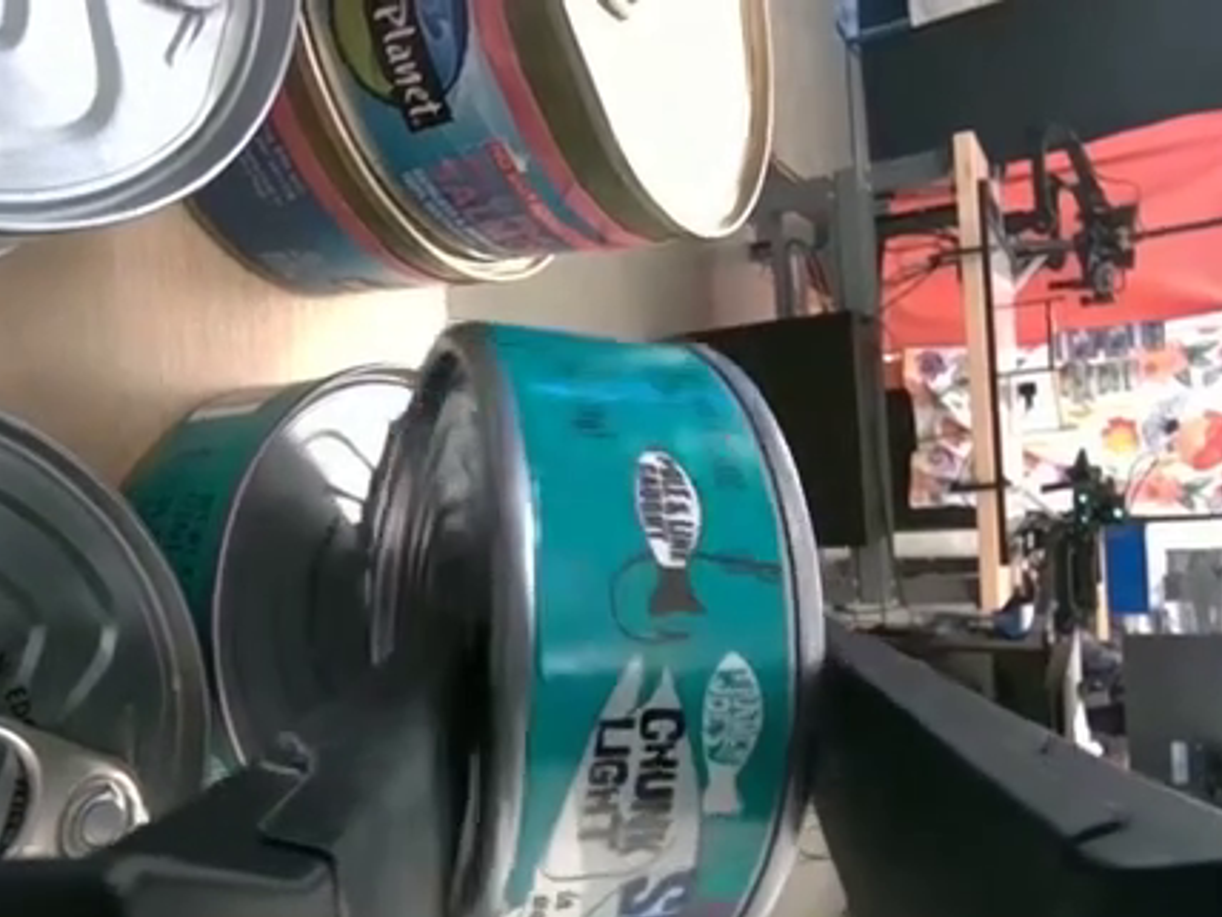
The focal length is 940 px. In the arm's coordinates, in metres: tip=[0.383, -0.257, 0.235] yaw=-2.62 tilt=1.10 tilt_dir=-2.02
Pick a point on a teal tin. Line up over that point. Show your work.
Teal tin: at (629, 658)
Going straight down, the gripper lands at: (294, 663)
Offset right in the picture ≈ -0.021 m (measured in the arm's xy plane; from this camera angle, the point appears right of the landing spot)
Offset up in the picture ≈ 0.001 m
Picture right, in the arm's axes = (cos(yaw), sin(yaw)) = (cos(-2.62), sin(-2.62)) = (-0.867, -0.498)
Picture up, in the arm's axes = (-sin(yaw), cos(yaw)) = (0.498, -0.867)
Move = offset right × picture right + offset up × picture up = -0.021 × (-0.867, -0.498) + 0.001 × (0.498, -0.867) = (0.019, 0.010) m
New position = tip + move = (0.383, -0.257) + (0.019, 0.010) = (0.402, -0.247) m
Distance to move = √(0.019² + 0.010²) = 0.021 m
Lined up to begin with (within 0.02 m)? 0.021 ≥ 0.02, so no
